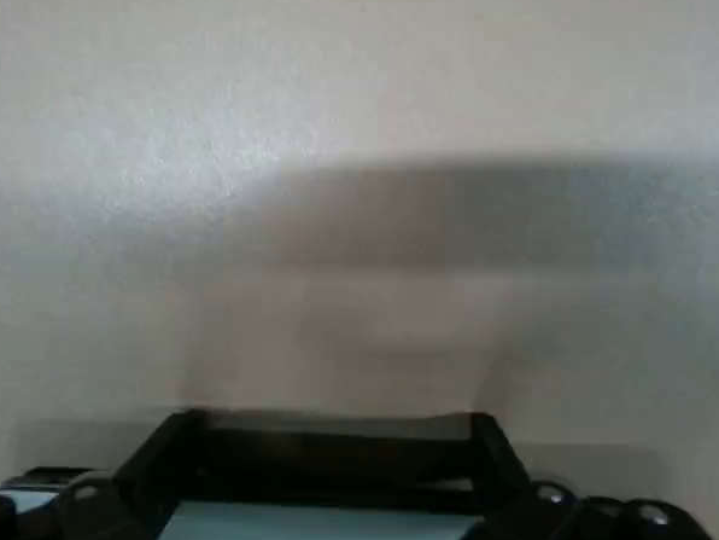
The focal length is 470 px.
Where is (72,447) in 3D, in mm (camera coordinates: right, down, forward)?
(-94, 58, 152)

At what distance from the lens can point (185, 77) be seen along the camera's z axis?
134 mm

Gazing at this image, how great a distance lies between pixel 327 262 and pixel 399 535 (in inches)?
3.33

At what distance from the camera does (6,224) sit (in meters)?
0.14

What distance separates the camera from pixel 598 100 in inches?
5.13

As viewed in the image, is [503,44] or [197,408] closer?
[503,44]

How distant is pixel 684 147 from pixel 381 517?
0.14m

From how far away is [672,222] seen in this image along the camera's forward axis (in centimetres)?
13.4

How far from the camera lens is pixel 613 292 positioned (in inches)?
5.41

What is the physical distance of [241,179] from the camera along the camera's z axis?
0.452 feet

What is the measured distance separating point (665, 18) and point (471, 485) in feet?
0.48

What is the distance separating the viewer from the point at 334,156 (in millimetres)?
136

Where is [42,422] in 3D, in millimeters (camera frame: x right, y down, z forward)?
(-103, 50, 151)

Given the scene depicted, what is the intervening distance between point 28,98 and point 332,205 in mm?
95

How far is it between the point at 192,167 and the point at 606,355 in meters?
0.14

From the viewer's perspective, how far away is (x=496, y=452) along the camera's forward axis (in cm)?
11.6

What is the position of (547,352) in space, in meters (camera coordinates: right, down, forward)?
(0.057, 0.025, 0.141)

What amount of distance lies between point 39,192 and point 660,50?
0.605ft

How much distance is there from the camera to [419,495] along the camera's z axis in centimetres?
14.2
